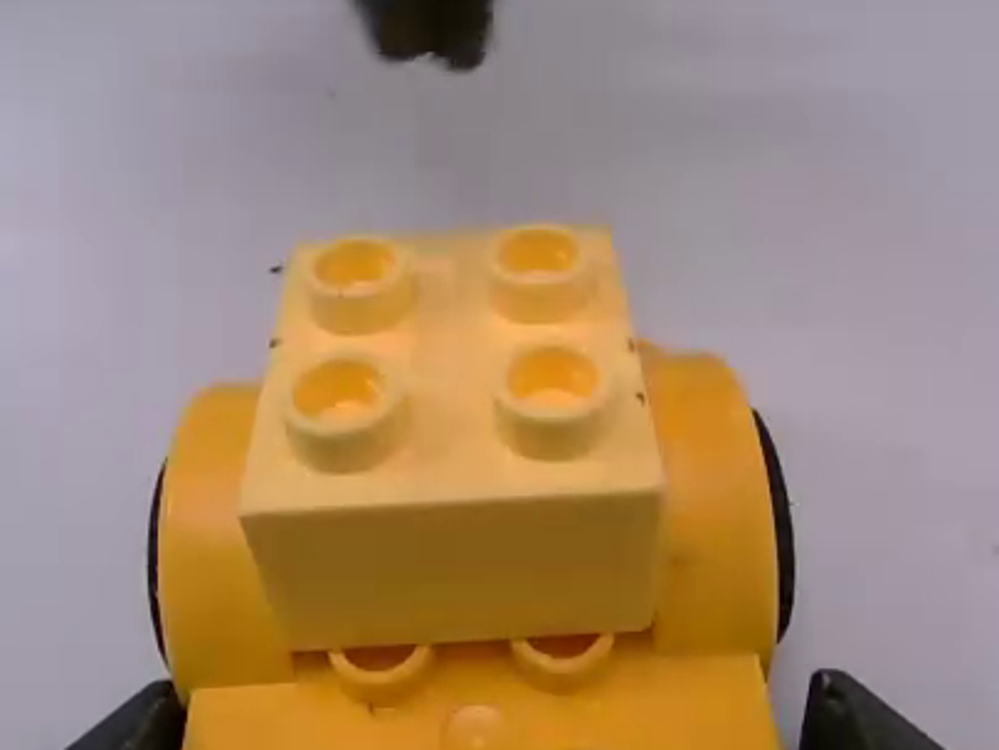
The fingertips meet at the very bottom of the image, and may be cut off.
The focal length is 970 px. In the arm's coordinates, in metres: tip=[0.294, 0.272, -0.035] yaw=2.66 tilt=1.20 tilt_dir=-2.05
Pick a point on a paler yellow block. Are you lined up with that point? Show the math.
Paler yellow block: pixel (457, 566)
Spot straight below the gripper: (503, 733)
Offset right in the picture ≈ -0.001 m
Offset up in the picture ≈ 0.000 m
Picture right, in the arm's axes = (cos(yaw), sin(yaw)) = (cos(2.66), sin(2.66)) = (-0.886, 0.463)
Picture up, in the arm's axes = (-sin(yaw), cos(yaw)) = (-0.463, -0.886)
Move = offset right * picture right + offset up * picture up = -0.001 * (-0.886, 0.463) + 0.000 * (-0.463, -0.886) = (0.001, 0.000) m
Goal = tip + move = (0.294, 0.272) + (0.001, 0.000) = (0.295, 0.272) m
Distance to move = sqrt(0.001^2 + 0.000^2) = 0.001 m
Lined up (within 0.02 m)? 0.001 < 0.02, so yes
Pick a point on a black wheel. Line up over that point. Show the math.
Black wheel: pixel (783, 529)
Spot straight below the gripper: (503, 733)
Offset right in the picture ≈ 0.028 m
Offset up in the picture ≈ 0.013 m
Picture right, in the arm's axes = (cos(yaw), sin(yaw)) = (cos(2.66), sin(2.66)) = (-0.886, 0.463)
Picture up, in the arm's axes = (-sin(yaw), cos(yaw)) = (-0.463, -0.886)
Move = offset right * picture right + offset up * picture up = 0.028 * (-0.886, 0.463) + 0.013 * (-0.463, -0.886) = (-0.031, 0.001) m
Goal = tip + move = (0.294, 0.272) + (-0.031, 0.001) = (0.263, 0.273) m
Distance to move = sqrt((-0.031)^2 + 0.001^2) = 0.031 m
Lined up to begin with (within 0.02 m)? 0.031 >= 0.02, so no
